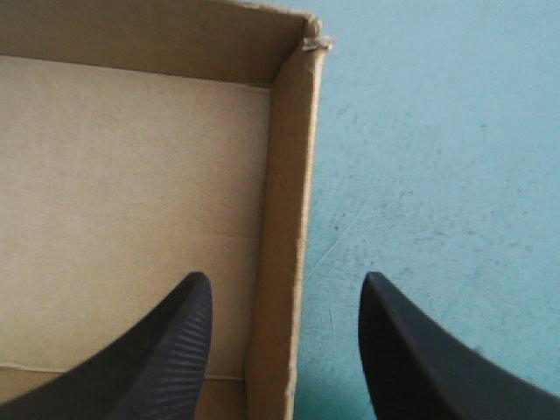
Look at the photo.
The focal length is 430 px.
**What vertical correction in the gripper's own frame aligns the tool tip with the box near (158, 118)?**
0.023 m up

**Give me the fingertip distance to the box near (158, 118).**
0.162 m

